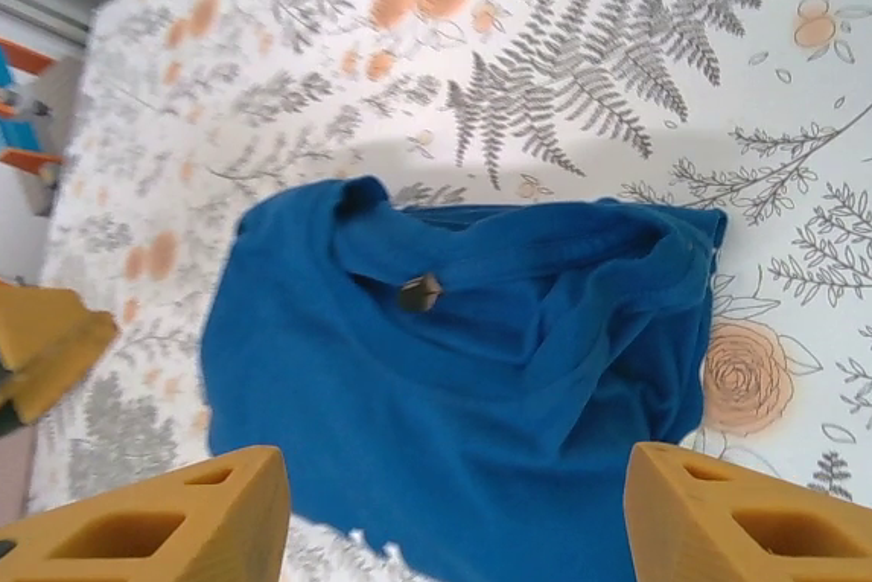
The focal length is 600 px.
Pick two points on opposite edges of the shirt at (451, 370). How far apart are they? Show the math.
Physical size ~ 14.9 cm
Endpoints: (427, 574), (472, 206)
Size in pixels = sqrt((472 - 427)**2 + (574 - 206)**2) = 371 px
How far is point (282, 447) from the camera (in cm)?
26.9
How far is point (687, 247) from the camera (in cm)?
18.8
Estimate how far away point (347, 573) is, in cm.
29.3
